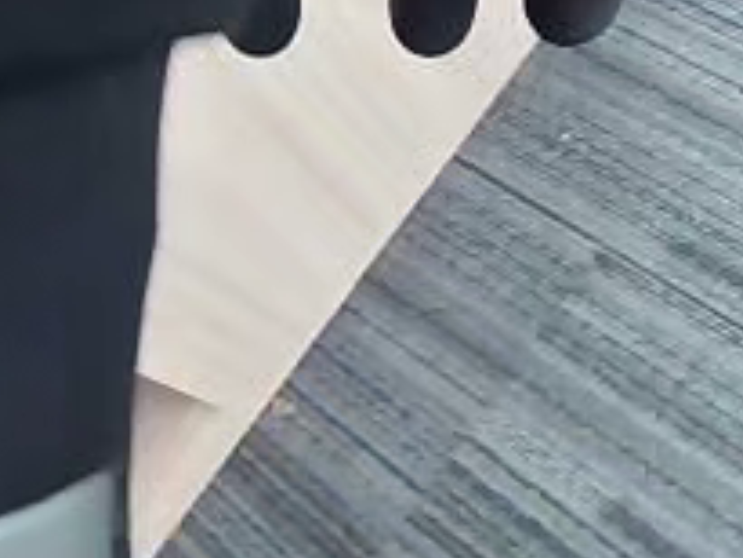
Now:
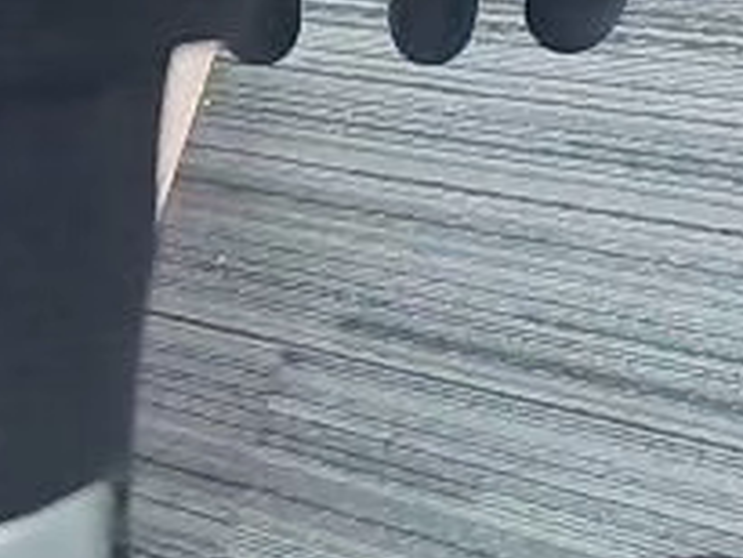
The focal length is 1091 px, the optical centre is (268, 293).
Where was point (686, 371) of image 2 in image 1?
out of view
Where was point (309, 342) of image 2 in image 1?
[631, 254]
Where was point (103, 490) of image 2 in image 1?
on the gripper
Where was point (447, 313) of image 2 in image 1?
out of view
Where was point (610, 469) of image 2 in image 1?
out of view
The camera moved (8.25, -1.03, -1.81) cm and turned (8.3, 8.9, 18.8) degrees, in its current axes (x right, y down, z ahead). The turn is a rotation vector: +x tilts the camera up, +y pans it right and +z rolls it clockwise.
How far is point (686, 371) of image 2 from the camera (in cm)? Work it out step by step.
Same point in image 1: out of view, so can't triangulate
Depth by eye ≈ 59.8 cm
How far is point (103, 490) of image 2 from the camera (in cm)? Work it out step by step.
Same point in image 1: it moves with the camera, so can't triangulate
Depth by eye ≈ 6.4 cm
